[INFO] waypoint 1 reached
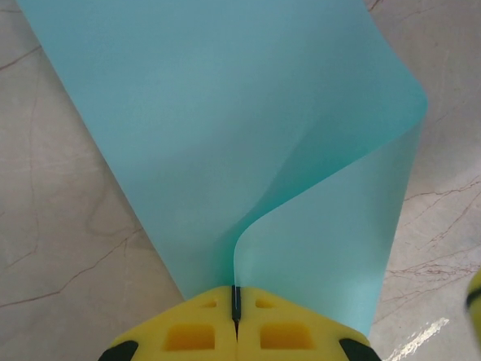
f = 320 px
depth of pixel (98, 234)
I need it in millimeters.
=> 83 millimeters
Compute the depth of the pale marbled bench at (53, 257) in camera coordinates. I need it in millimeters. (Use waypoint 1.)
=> 80 millimeters
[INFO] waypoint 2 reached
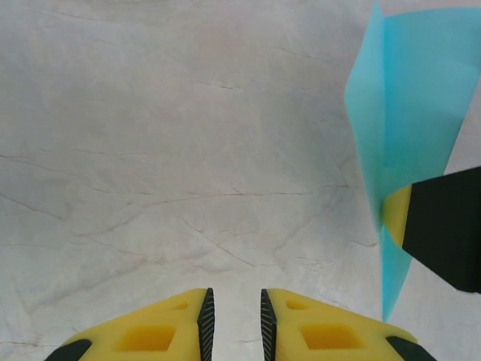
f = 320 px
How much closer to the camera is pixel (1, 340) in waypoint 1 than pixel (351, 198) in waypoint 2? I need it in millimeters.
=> 192 millimeters
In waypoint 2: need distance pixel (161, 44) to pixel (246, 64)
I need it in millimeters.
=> 66 millimeters
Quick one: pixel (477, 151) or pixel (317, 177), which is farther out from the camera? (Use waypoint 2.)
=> Pixel (477, 151)
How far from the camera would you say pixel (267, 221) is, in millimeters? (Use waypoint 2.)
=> 234 millimeters
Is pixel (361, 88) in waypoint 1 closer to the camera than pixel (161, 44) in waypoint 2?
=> Yes
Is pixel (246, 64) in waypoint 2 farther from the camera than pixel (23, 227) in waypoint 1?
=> Yes
